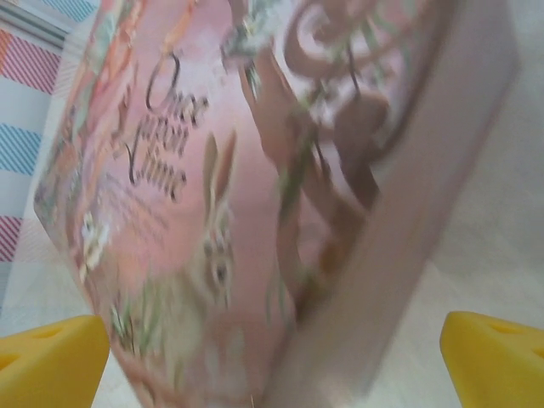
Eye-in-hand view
Can you tell me whether pixel x=211, y=227 or pixel x=353, y=111 is closer to the camera?
=> Pixel x=353, y=111.
I'd like to know which is nearer the camera: pixel x=338, y=32 or pixel x=208, y=145.
=> Pixel x=338, y=32.
Report the depth difference of pixel x=45, y=303 with respect to pixel x=314, y=52.
=> 35.7 centimeters.
What's the distance from my viewpoint to pixel x=442, y=274?
=> 13.6 centimeters.
how far is pixel x=211, y=227 from pixel x=314, y=52 in real life
=> 5.9 centimeters.
Pixel x=45, y=303 from pixel x=442, y=274, distance?
=> 49.5 centimeters.
